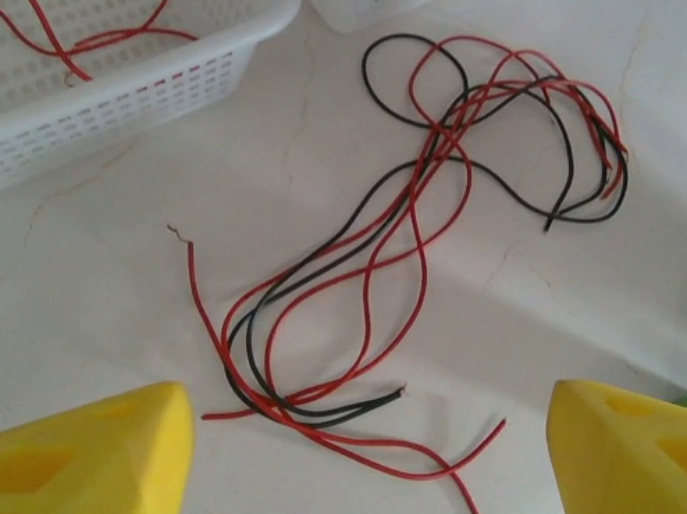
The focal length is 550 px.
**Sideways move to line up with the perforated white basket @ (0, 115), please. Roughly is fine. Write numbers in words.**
Left by seventeen centimetres.

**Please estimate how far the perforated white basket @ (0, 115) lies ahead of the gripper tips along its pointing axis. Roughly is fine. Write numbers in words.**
Seventeen centimetres.

